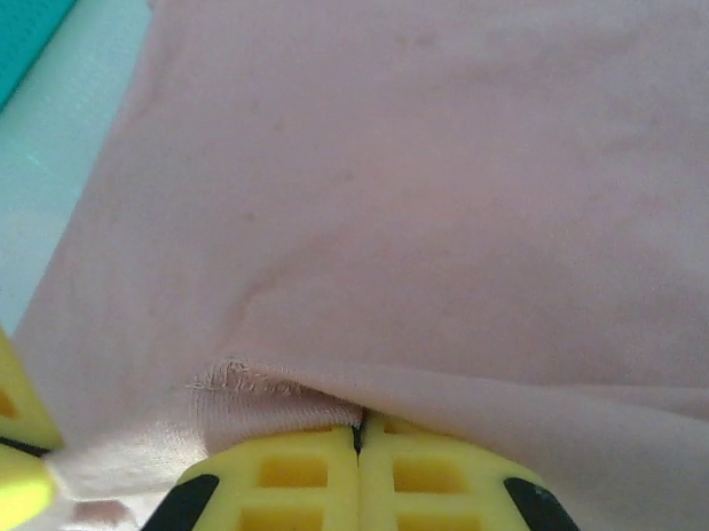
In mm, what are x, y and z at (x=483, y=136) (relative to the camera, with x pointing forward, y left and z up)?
(214, -62, 61)

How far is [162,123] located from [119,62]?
0.368 feet

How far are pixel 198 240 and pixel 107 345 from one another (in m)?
0.08

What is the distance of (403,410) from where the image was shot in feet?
0.25

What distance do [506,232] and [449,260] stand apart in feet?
0.09

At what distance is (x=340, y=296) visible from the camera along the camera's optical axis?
208 millimetres

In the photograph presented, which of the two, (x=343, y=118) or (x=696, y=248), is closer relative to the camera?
(x=696, y=248)

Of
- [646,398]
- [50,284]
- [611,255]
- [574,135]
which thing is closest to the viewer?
[646,398]

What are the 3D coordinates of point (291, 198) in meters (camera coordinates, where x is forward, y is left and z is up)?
(0.244, 0.034, 0.036)

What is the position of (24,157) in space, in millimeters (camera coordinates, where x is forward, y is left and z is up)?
(375, 278, 91)

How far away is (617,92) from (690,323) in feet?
0.35

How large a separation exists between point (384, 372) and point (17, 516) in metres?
0.12

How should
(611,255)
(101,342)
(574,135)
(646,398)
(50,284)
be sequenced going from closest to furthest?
(646,398) < (611,255) < (574,135) < (101,342) < (50,284)

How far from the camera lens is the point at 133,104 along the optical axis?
344mm

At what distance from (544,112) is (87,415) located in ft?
0.90

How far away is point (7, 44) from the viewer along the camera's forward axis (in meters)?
0.41

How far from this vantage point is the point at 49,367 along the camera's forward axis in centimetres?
26.1

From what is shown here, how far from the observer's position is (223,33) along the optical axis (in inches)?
13.21

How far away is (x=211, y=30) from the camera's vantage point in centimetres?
34.5

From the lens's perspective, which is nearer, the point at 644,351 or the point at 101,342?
the point at 644,351

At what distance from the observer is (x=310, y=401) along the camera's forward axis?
0.08 metres

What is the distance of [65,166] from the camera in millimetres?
344

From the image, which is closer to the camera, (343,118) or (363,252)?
(363,252)
